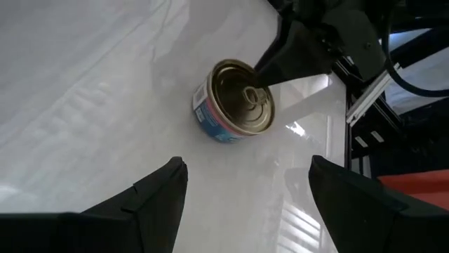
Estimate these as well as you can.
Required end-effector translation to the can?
0.2 inches to the left, 0.1 inches up, 4.7 inches forward.
